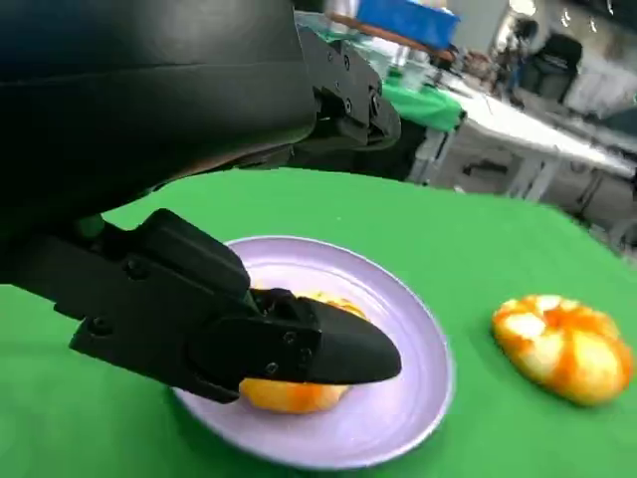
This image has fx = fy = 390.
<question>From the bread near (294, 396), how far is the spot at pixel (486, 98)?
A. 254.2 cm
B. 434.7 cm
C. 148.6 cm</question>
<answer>C.</answer>
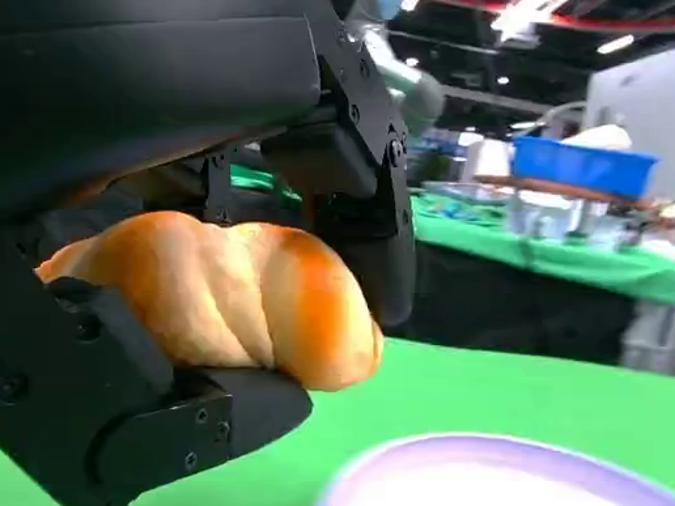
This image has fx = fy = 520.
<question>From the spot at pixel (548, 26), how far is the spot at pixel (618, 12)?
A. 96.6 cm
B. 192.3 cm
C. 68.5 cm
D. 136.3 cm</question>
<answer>C.</answer>
